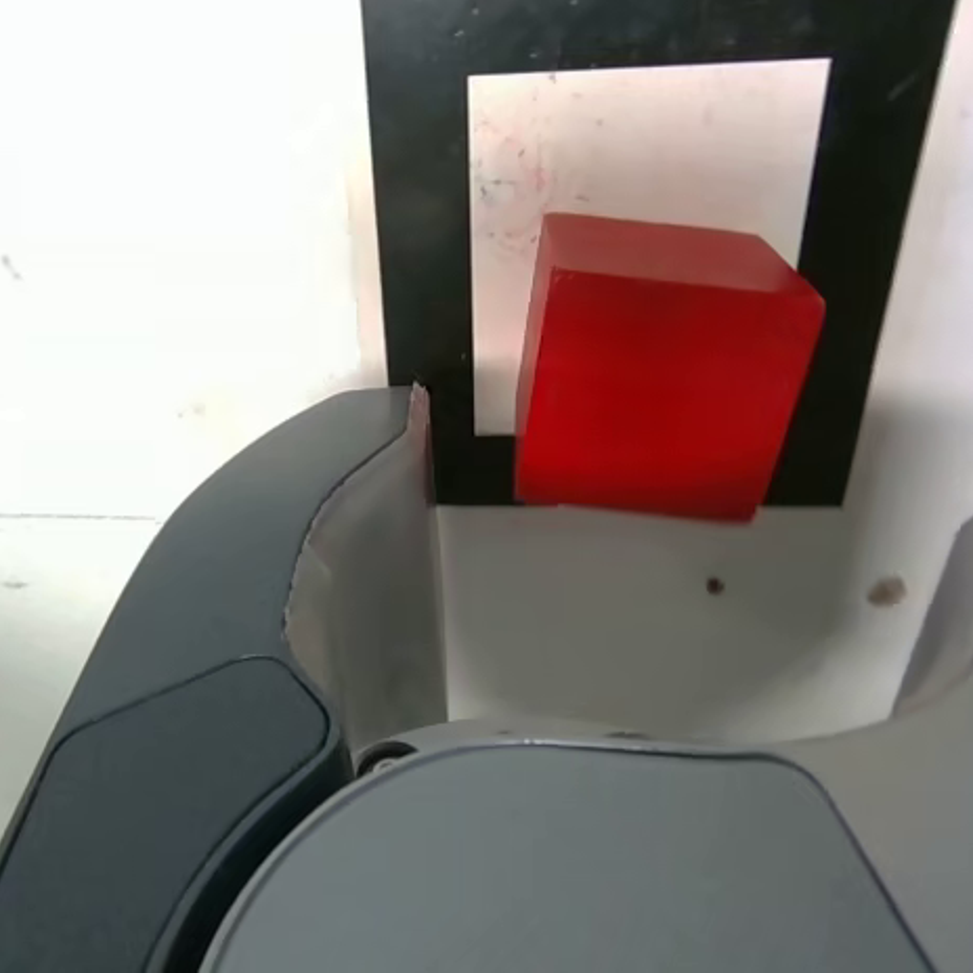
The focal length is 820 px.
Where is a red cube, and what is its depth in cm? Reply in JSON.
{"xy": [665, 368], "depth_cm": 12.6}
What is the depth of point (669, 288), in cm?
12.1
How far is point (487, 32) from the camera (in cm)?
14.0
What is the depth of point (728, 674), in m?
0.202
